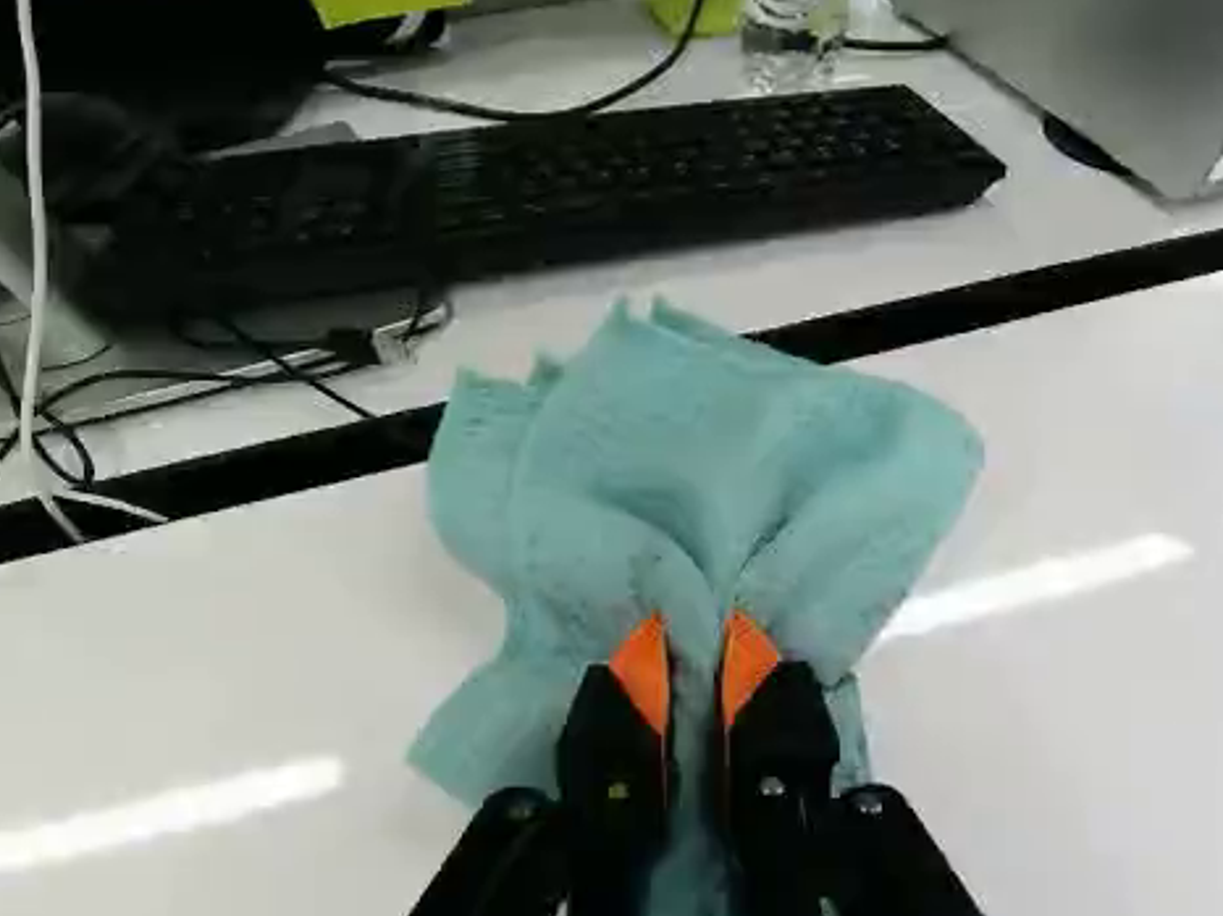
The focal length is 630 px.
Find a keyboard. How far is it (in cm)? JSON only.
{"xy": [618, 177], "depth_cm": 31.2}
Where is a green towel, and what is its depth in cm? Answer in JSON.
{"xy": [854, 473], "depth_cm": 18.9}
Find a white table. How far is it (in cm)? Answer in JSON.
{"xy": [1090, 775], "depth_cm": 19.3}
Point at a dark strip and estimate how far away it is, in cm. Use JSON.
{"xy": [1016, 295], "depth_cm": 32.0}
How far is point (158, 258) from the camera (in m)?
0.28
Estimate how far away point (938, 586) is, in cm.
22.8
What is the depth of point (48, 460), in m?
0.25
